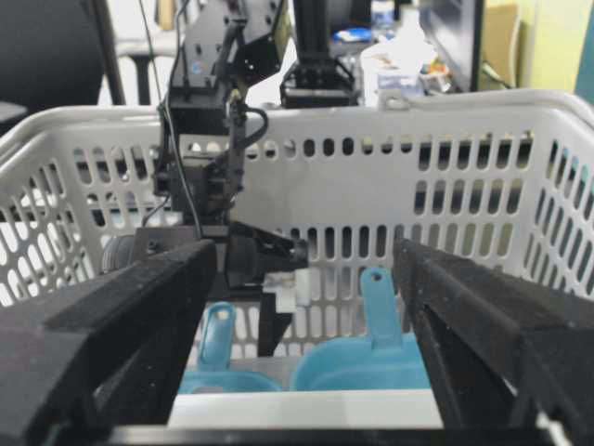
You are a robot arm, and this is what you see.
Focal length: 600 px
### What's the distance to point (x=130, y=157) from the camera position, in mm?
around 456 millimetres

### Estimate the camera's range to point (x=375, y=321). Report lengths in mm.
around 427 millimetres

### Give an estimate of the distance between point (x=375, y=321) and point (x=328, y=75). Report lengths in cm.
around 36.0 centimetres

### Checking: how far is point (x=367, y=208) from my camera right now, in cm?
around 47.9 centimetres

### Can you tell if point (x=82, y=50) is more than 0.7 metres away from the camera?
yep

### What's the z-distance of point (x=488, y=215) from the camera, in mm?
around 480 millimetres

